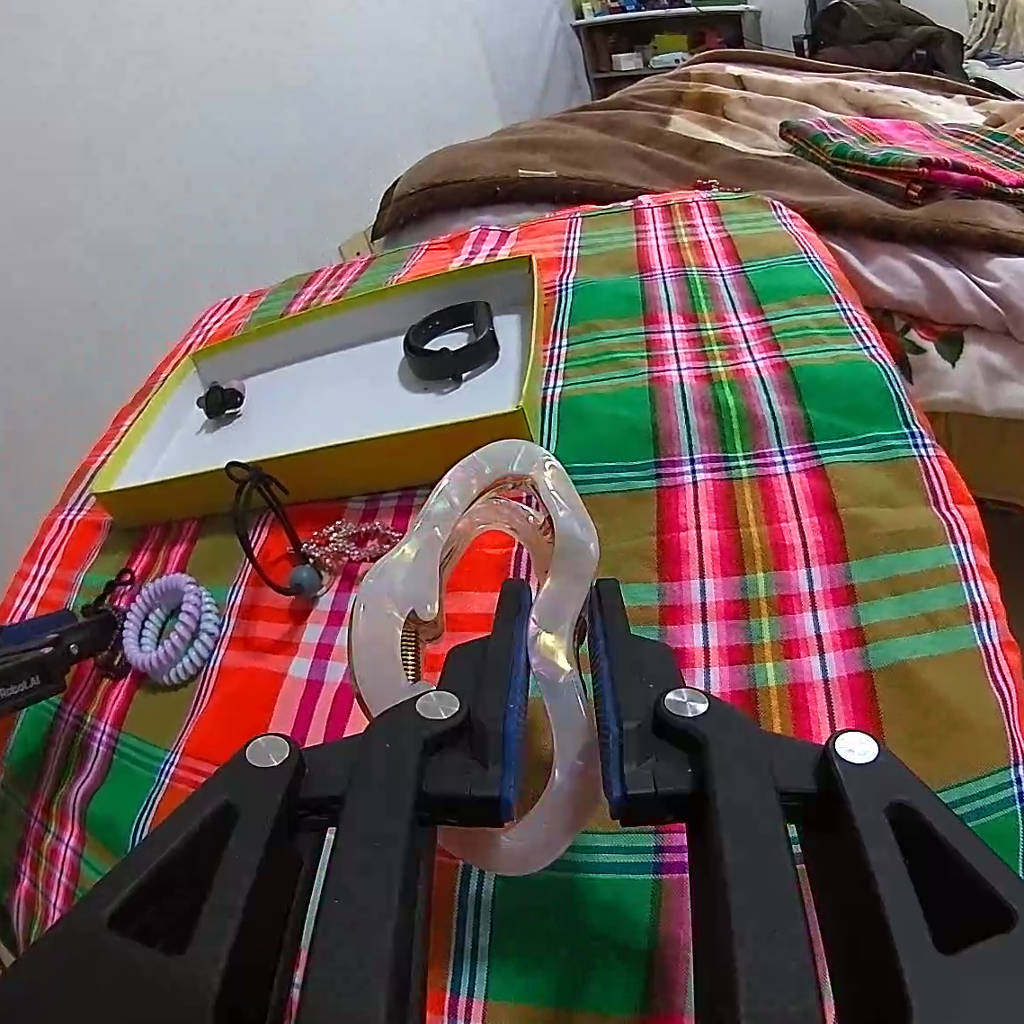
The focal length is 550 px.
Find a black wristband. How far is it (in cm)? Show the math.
Location: (435, 364)
Opposite edges: (404, 354), (496, 333)
Apparent size = √((496 − 404)² + (354 − 333)²) = 94 px
Real size ≈ 5.1 cm
Depth = focal length × real size ÷ apparent size = 550 × 5.1 ÷ 94 = 29.8 cm
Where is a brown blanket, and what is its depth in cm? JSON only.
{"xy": [695, 125], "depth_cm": 63.0}
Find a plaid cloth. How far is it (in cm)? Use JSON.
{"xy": [780, 510], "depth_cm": 18.9}
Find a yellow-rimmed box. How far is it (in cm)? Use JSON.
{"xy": [335, 417], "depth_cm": 29.1}
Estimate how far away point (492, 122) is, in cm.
153.5
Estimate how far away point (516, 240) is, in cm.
40.8
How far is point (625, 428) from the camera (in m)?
0.232
